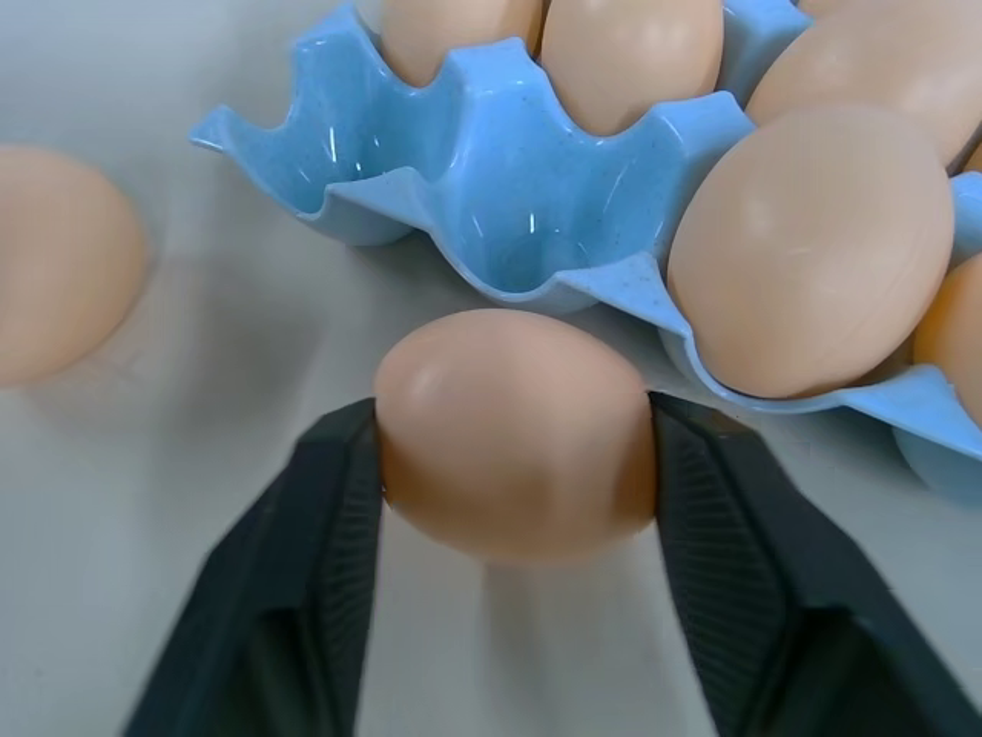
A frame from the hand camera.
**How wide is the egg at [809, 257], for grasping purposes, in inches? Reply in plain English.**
The egg at [809, 257] has a width of 1.8 in.

